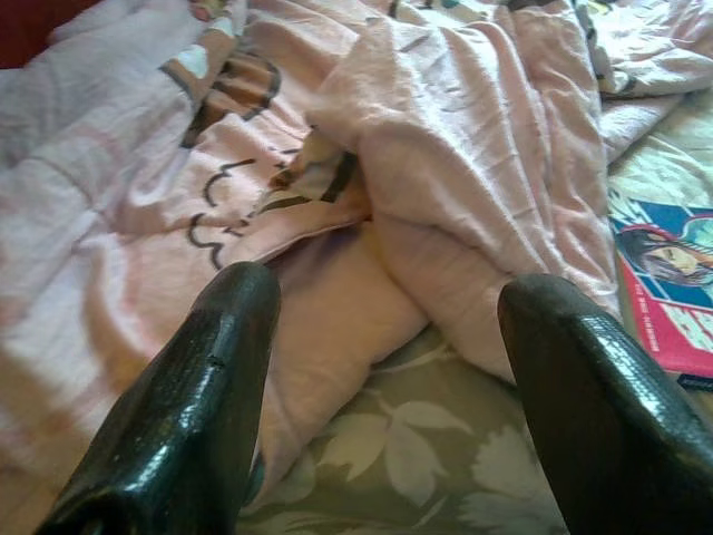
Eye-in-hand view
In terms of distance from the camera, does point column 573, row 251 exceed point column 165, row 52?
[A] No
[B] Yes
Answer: A
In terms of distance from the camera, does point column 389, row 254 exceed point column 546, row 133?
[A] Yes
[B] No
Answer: B
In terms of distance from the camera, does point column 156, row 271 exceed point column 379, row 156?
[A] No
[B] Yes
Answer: B
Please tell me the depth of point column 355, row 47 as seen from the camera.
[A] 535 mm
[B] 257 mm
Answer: B
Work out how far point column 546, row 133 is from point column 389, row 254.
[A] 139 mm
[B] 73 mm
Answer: A
